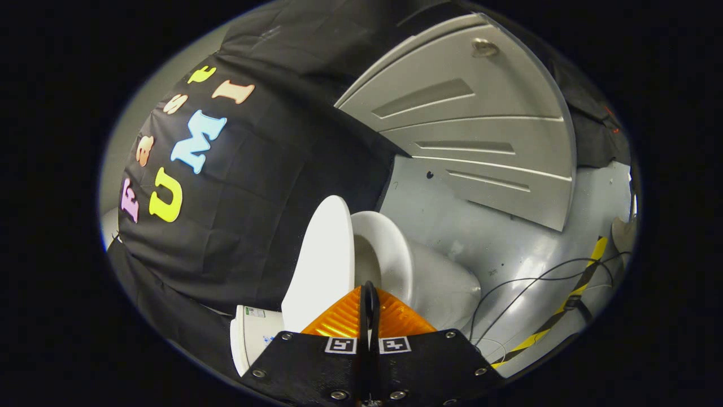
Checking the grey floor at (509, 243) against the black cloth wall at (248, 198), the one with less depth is the grey floor.
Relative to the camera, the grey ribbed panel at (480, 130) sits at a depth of 18.3 centimeters.
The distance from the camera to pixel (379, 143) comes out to 124.9 centimeters.
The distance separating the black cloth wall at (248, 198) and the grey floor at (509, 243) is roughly 118.8 centimeters.
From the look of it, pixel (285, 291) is 98.3 centimeters from the camera.
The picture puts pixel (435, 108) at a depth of 19.5 centimeters.
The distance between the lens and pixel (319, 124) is 101.1 centimeters.
